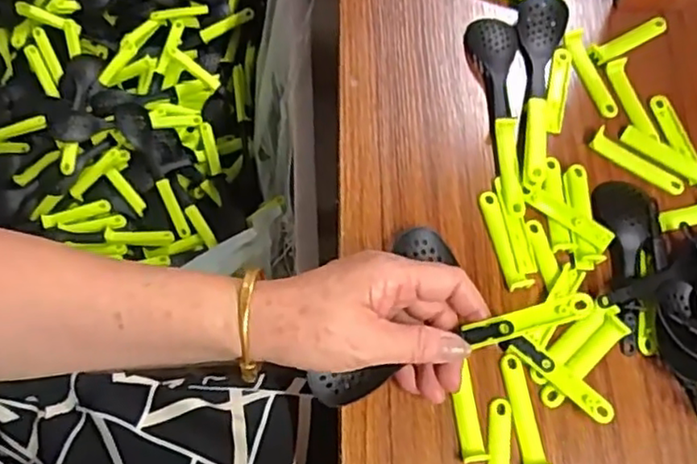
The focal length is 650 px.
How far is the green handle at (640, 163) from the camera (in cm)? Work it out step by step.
Opposite edges: (592, 136), (681, 195)
Physical span ≈ 8.0 cm
Span in pixels = √((681 − 592)² + (195 − 136)²) = 107 px
Distance from the camera = focal length × physical span / span in pixels = 650 × 8.0 / 107 = 48.6 cm
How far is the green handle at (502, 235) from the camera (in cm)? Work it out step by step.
Opposite edges: (480, 193), (528, 289)
Physical span ≈ 7.5 cm
Span in pixels = √((528 − 480)² + (289 − 193)²) = 107 px
Distance from the camera = focal length × physical span / span in pixels = 650 × 7.5 / 107 = 45.6 cm
